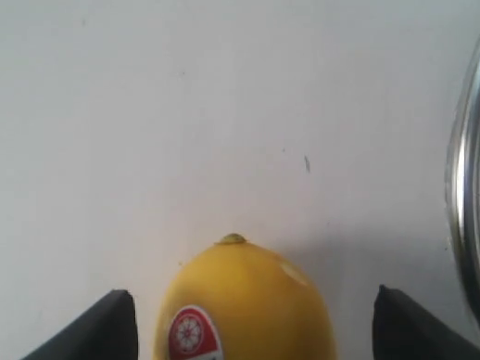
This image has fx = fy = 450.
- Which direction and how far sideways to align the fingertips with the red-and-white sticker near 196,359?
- Left 16 millimetres.
